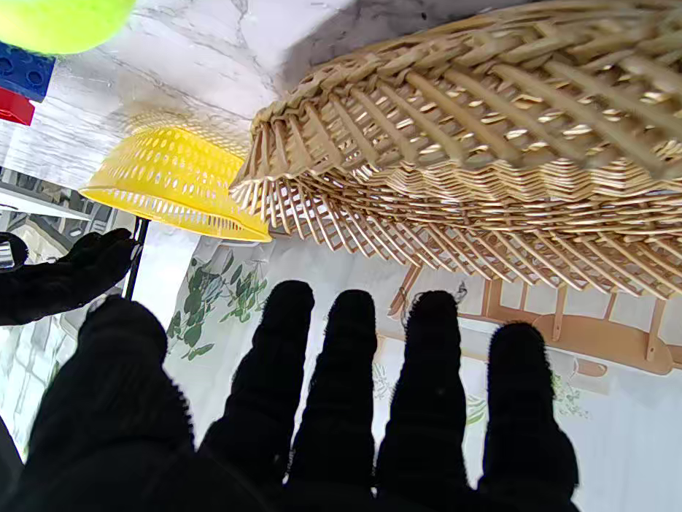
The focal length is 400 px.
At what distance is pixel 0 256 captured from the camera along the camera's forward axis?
0.210 metres

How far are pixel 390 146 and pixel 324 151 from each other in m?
0.032

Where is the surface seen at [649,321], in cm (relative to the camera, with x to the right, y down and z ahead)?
(43.8, 9.4, 58.4)

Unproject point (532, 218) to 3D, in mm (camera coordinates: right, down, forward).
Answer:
(139, -27, 300)

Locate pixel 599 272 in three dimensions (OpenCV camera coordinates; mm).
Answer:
(172, 11, 273)

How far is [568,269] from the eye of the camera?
29.0cm

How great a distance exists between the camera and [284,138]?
184 millimetres

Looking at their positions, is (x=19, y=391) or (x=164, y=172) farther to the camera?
(x=19, y=391)

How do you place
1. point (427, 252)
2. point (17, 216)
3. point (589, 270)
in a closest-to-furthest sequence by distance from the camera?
point (589, 270), point (427, 252), point (17, 216)

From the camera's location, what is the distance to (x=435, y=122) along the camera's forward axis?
0.433 ft

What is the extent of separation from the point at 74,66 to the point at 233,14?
161mm

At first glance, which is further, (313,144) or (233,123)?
(233,123)

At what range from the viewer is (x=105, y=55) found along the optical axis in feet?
0.814

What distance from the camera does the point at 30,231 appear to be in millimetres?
2269

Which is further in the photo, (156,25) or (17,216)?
(17,216)

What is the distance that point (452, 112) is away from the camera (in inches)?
5.07

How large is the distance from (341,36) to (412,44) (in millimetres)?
42

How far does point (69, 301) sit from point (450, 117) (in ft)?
0.898

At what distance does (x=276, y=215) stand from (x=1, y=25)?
198 millimetres

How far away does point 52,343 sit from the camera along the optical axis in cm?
182.7

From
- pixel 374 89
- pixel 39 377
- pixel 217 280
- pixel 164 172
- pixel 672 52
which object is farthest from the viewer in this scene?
pixel 39 377

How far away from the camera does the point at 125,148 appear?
1.132ft
